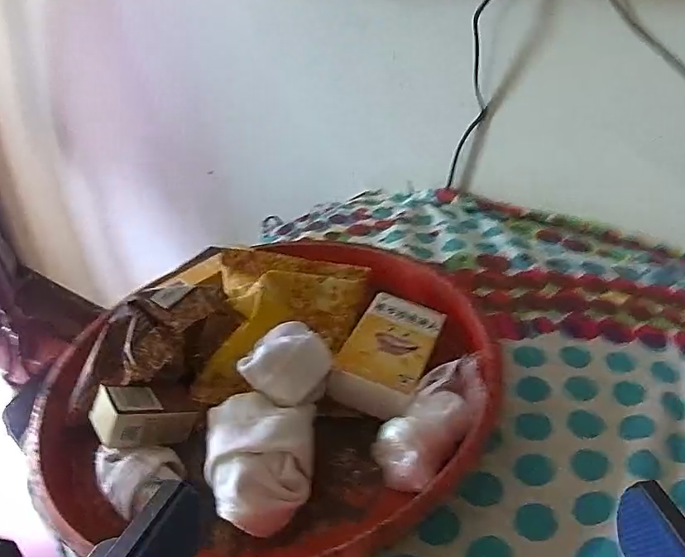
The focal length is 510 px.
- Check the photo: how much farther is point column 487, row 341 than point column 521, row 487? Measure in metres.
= 0.053
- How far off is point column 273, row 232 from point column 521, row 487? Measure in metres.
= 0.520
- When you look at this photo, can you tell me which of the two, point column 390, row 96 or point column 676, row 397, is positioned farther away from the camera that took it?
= point column 390, row 96
